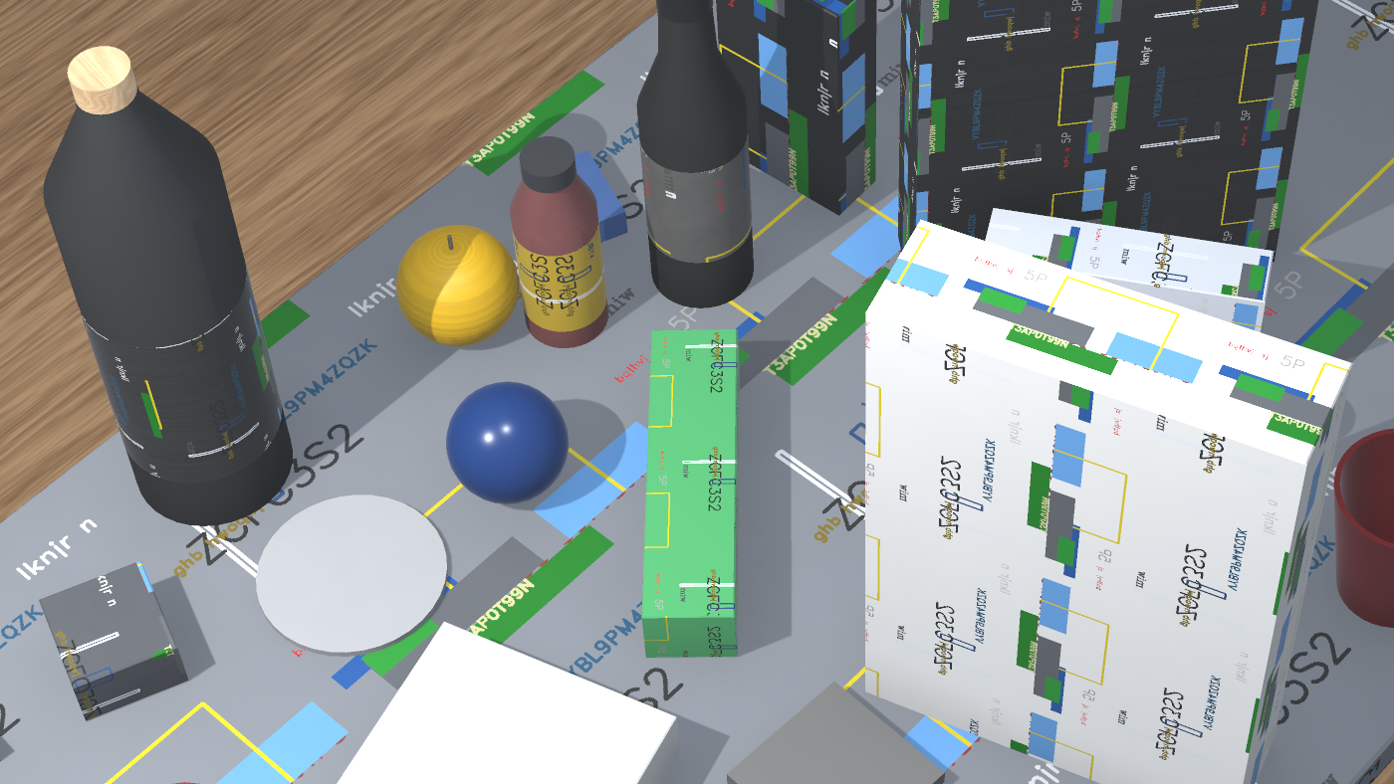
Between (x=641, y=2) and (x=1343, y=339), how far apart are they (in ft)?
4.05

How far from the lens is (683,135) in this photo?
1557mm

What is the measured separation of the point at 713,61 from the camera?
154.0 cm

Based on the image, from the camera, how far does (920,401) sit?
4.230 feet

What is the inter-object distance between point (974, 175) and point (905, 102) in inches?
2.16

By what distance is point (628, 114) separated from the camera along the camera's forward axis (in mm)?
1766

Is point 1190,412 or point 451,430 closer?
point 1190,412

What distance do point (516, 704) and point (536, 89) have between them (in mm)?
1293

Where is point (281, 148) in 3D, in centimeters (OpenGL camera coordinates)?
(-38.1, 22.3, -264.5)

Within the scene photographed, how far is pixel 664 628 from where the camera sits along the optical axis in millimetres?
1497

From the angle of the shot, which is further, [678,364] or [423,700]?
[678,364]

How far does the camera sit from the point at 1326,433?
1226 mm

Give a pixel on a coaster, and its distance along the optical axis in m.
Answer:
(351, 575), 1.557 m

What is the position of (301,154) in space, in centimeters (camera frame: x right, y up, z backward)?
(-36.2, 21.7, -263.9)

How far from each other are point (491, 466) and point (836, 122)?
0.29 meters

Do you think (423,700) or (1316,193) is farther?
(1316,193)

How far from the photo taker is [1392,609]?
1493mm

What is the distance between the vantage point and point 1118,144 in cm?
157.3
